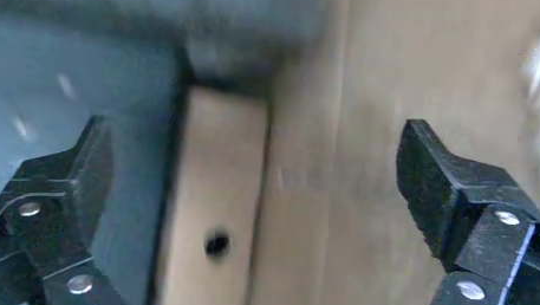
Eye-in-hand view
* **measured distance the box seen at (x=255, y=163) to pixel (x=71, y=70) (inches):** 5.2
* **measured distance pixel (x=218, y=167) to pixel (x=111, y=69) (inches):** 3.6
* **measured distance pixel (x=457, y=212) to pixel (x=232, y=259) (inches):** 9.3
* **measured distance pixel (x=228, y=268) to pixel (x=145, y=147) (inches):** 3.8
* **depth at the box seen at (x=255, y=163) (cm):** 34.4
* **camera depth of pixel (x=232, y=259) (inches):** 13.6
